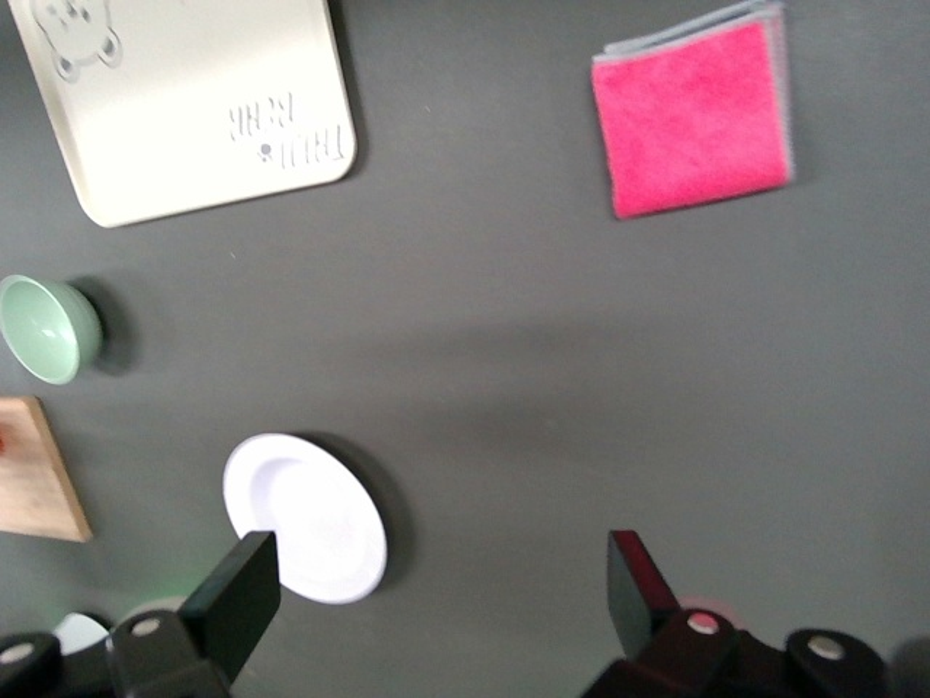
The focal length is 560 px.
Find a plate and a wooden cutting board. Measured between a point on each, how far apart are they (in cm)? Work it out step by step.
Plate: at (285, 487), depth ≈ 66.7 cm
Wooden cutting board: at (39, 505), depth ≈ 88.4 cm
Offset in the image plane ≈ 47.1 cm
Depth offset = 88.4 − 66.7 = 21.7 cm
Total distance = √(offset in the image plane² + depth offset²) = √(47.1² + 21.7²) = 51.9 cm
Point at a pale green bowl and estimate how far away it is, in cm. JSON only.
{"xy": [50, 326], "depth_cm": 71.4}
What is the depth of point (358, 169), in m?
0.52
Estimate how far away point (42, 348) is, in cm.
71.4
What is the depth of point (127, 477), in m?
0.80
